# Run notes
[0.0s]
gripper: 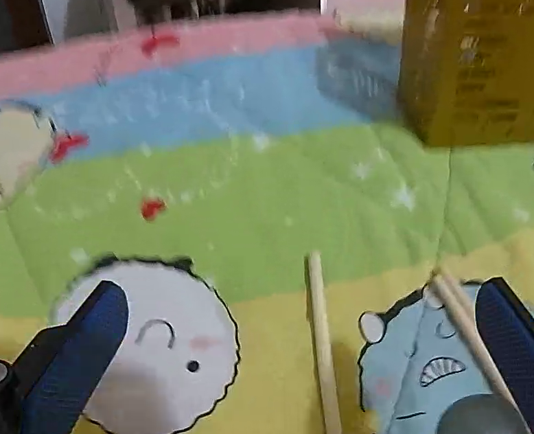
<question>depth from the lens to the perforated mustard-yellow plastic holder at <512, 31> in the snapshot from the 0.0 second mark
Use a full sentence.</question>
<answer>The distance from the camera to the perforated mustard-yellow plastic holder at <512, 31> in the snapshot from the 0.0 second mark is 19.8 cm.</answer>
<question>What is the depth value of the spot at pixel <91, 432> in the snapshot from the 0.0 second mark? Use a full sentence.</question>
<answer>The camera's distance to the spot at pixel <91, 432> in the snapshot from the 0.0 second mark comes out to 14.9 cm.</answer>
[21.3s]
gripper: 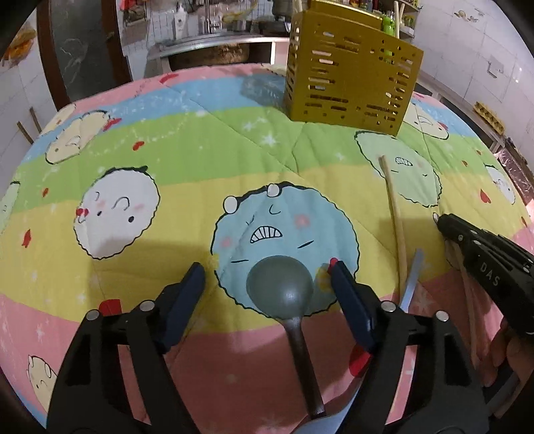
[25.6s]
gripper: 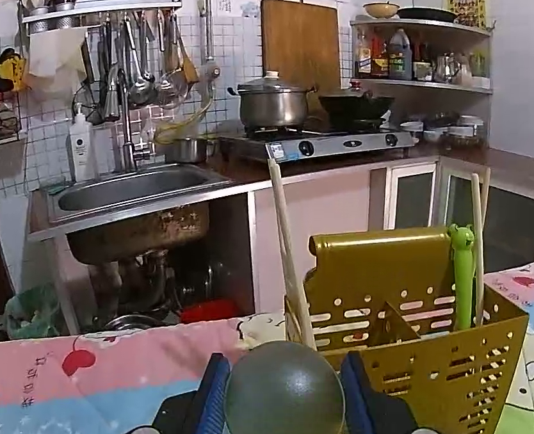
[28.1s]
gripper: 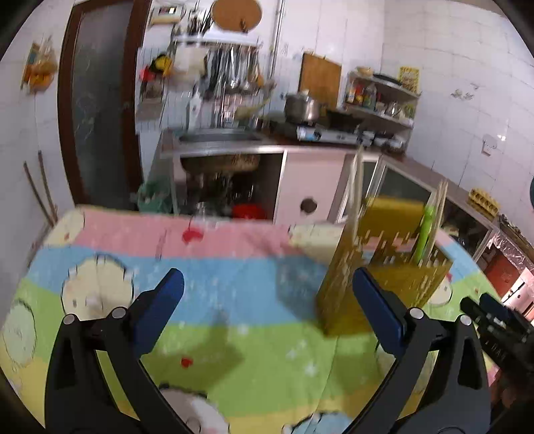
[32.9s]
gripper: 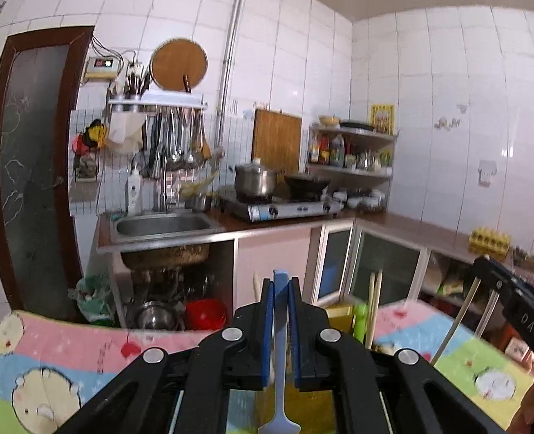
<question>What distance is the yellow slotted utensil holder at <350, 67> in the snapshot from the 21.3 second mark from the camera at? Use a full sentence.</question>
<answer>The camera sees the yellow slotted utensil holder at <350, 67> in the snapshot from the 21.3 second mark at a depth of 16.3 cm.</answer>
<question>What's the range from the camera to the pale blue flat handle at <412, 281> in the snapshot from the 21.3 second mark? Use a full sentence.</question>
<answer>The camera depth at the pale blue flat handle at <412, 281> in the snapshot from the 21.3 second mark is 10.5 cm.</answer>
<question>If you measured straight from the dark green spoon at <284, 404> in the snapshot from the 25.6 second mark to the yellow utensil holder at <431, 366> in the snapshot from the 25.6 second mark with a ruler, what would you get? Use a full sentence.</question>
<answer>A straight line from the dark green spoon at <284, 404> in the snapshot from the 25.6 second mark to the yellow utensil holder at <431, 366> in the snapshot from the 25.6 second mark would be 14.0 cm long.</answer>
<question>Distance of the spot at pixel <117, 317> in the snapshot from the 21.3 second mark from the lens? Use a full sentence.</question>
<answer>The spot at pixel <117, 317> in the snapshot from the 21.3 second mark is at a depth of 6.1 cm.</answer>
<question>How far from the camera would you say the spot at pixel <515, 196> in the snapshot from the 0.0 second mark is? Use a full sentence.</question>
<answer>The distance from the camera to the spot at pixel <515, 196> in the snapshot from the 0.0 second mark is 21.7 cm.</answer>
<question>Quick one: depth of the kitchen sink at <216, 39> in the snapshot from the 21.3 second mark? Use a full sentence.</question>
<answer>The camera's distance to the kitchen sink at <216, 39> in the snapshot from the 21.3 second mark comes out to 68.5 cm.</answer>
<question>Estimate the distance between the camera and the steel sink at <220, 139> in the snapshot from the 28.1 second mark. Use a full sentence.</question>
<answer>The steel sink at <220, 139> in the snapshot from the 28.1 second mark has a depth from the camera of 101.6 cm.</answer>
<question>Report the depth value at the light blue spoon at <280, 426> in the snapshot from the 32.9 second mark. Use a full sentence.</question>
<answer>The range from the camera to the light blue spoon at <280, 426> in the snapshot from the 32.9 second mark is 12.3 cm.</answer>
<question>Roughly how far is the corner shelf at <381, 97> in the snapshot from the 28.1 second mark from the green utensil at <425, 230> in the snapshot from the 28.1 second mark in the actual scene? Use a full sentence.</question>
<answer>The corner shelf at <381, 97> in the snapshot from the 28.1 second mark and the green utensil at <425, 230> in the snapshot from the 28.1 second mark sit about 194.5 cm from each other.</answer>
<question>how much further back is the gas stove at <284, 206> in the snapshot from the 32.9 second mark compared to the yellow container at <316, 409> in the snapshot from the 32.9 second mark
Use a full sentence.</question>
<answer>The depth gap between the yellow container at <316, 409> in the snapshot from the 32.9 second mark and the farther gas stove at <284, 206> in the snapshot from the 32.9 second mark is 114.0 cm.</answer>
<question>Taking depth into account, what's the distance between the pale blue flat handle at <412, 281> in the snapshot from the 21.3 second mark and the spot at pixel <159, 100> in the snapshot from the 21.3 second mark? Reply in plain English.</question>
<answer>Straight-line distance, the pale blue flat handle at <412, 281> in the snapshot from the 21.3 second mark to the spot at pixel <159, 100> in the snapshot from the 21.3 second mark: 35.5 cm.</answer>
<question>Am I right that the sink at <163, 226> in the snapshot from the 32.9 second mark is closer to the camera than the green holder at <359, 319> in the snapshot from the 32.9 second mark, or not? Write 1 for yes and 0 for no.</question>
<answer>0</answer>
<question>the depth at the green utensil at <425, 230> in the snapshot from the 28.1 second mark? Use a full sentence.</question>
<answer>The estimated depth of the green utensil at <425, 230> in the snapshot from the 28.1 second mark from the camera is 22.5 cm.</answer>
